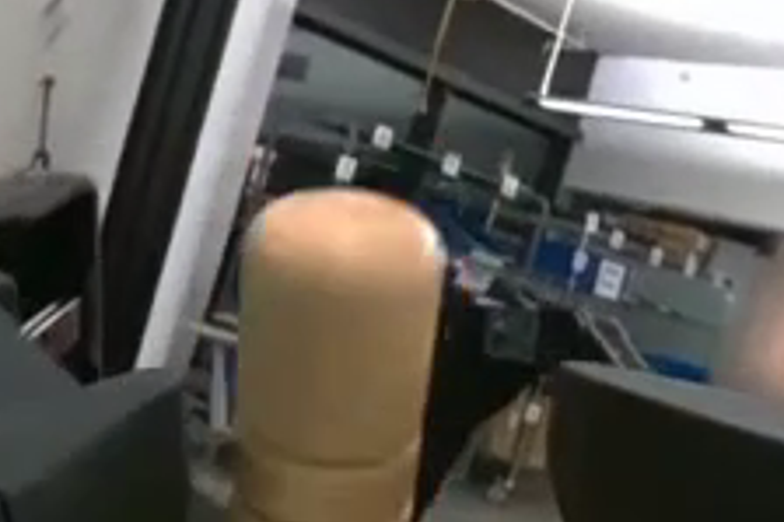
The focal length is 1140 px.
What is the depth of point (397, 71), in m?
5.572
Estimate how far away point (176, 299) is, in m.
4.886
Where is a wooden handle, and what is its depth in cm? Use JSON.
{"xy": [341, 253], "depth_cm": 9.6}
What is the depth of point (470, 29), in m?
5.626
